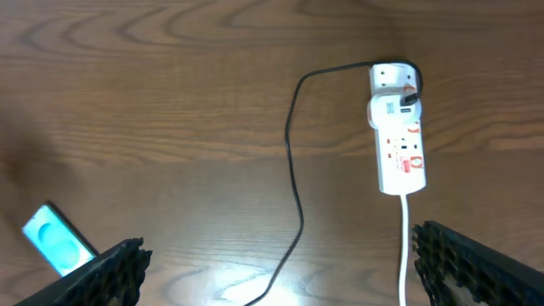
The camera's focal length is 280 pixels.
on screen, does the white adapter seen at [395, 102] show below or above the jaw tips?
above

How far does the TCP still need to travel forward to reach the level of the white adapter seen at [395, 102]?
31.5 cm

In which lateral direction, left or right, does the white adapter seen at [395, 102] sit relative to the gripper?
right

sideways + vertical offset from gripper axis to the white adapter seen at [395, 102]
right: 17.7 cm, down: 2.8 cm

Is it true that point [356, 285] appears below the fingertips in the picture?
yes

